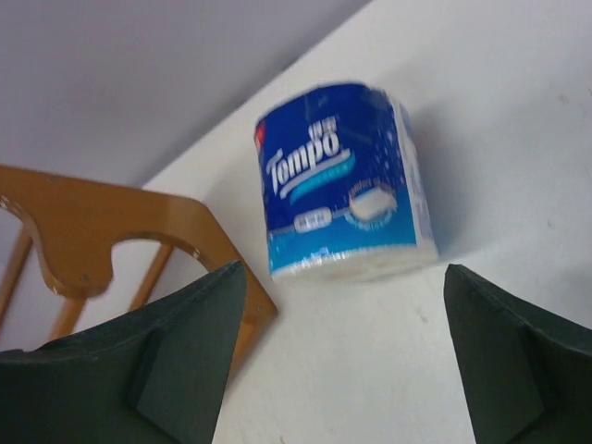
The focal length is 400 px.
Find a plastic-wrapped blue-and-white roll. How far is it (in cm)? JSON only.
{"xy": [348, 224], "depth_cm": 22.3}
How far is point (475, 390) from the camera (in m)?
0.112
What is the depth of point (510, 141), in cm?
26.8
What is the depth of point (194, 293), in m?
0.108
